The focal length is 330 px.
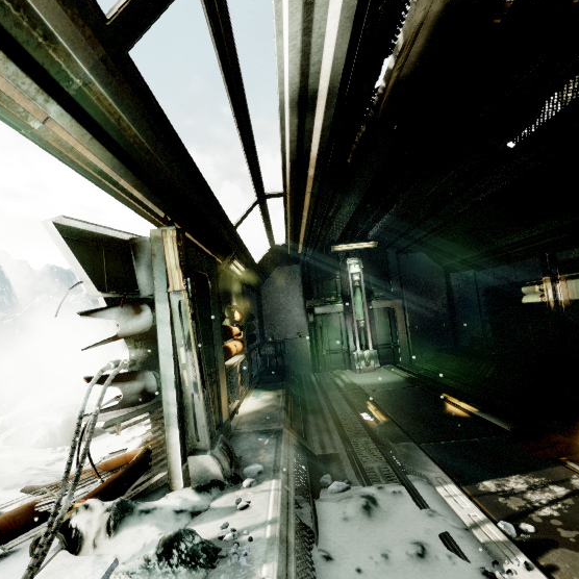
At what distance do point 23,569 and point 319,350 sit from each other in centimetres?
1002

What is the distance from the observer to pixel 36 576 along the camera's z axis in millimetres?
2321

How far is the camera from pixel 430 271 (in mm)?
12390

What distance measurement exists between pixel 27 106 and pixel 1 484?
4949 millimetres

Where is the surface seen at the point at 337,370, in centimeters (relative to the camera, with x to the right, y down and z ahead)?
(177, 296, 1208)

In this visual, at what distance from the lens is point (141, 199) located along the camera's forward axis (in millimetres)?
2776

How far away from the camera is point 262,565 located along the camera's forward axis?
87.0 inches

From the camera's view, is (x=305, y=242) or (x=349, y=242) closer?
(x=305, y=242)

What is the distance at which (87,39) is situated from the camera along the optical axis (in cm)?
160

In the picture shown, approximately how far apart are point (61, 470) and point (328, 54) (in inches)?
249

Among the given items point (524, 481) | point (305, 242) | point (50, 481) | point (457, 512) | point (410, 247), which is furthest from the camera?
point (410, 247)

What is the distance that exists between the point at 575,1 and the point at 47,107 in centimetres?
449

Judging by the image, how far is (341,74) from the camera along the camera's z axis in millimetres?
2804

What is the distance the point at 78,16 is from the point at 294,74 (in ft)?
5.46

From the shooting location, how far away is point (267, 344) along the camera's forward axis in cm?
1107

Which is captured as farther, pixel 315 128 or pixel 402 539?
pixel 315 128

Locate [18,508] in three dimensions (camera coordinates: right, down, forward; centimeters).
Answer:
(-269, 218, 325)

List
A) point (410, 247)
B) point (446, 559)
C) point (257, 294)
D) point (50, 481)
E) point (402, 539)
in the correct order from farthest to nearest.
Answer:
point (257, 294)
point (410, 247)
point (50, 481)
point (402, 539)
point (446, 559)

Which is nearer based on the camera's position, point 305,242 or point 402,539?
point 402,539

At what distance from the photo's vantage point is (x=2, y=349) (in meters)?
15.7

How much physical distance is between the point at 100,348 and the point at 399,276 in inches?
542

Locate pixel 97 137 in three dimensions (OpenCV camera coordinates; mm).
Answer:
(-1153, -906, 2016)

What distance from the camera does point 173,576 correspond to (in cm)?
208
